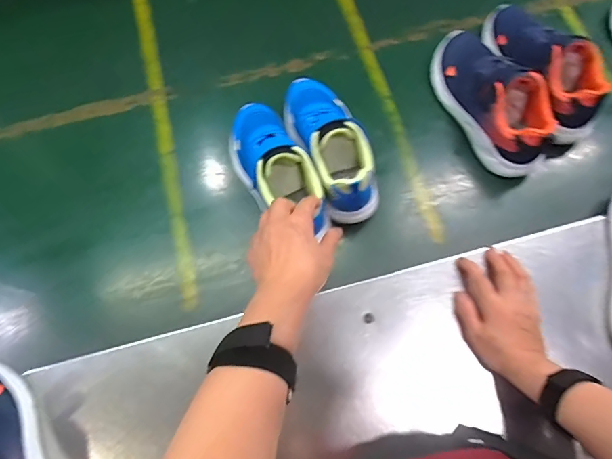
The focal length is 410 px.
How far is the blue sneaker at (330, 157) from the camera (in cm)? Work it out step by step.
Edges: (300, 78), (369, 218)
Real span across the view ≈ 22.0 cm
Span in the image = √((369 - 300)² + (218 - 78)²) = 156 px
Depth = focal length · real span / span in the image = 410 · 22.0 / 156 = 57.8 cm
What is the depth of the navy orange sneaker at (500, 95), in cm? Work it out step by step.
Edges: (431, 57), (554, 132)
Real span across the view ≈ 20.6 cm
Span in the image = √((554 - 431)² + (132 - 57)²) = 144 px
Depth = focal length · real span / span in the image = 410 · 20.6 / 144 = 58.7 cm
